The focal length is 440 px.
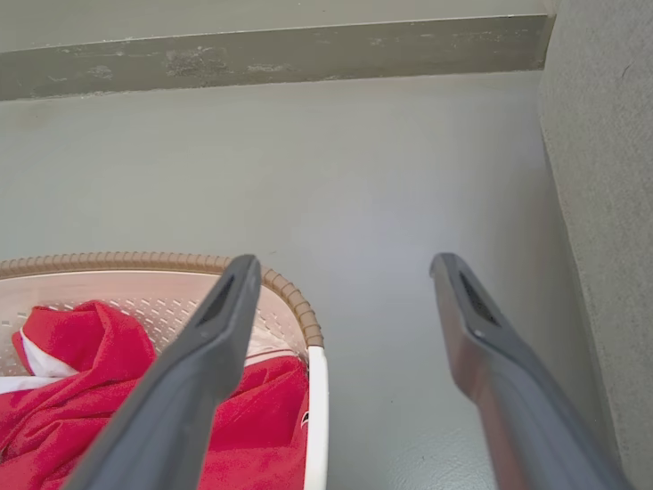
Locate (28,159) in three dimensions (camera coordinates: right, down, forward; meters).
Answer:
(-0.379, -0.110, 0.550)

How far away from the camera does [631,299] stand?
21.1cm

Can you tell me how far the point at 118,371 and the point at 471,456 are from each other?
0.26m

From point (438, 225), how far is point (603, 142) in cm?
19.8

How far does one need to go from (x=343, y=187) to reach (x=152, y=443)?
0.41 m

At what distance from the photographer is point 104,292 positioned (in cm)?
32.0

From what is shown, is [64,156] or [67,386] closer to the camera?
[67,386]

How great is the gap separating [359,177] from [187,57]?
0.28m

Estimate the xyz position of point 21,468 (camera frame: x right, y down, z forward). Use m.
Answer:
(-0.197, 0.145, 0.282)

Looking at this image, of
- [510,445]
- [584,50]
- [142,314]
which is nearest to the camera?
[510,445]

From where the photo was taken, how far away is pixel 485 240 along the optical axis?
1.342ft

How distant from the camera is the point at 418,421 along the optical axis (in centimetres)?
33.5

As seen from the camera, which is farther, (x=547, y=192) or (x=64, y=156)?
(x=64, y=156)

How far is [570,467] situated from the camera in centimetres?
6.1

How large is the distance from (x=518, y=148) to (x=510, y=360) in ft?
1.45

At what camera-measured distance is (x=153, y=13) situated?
56.7cm

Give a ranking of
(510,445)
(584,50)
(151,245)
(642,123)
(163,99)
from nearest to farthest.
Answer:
(510,445) < (642,123) < (584,50) < (151,245) < (163,99)

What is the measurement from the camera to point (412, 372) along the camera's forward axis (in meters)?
0.35

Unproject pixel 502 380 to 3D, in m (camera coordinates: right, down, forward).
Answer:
(0.031, 0.023, 0.076)

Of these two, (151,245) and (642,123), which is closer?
(642,123)

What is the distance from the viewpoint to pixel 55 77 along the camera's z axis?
588mm

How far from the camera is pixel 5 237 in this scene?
0.49 m

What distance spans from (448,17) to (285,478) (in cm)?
48.8
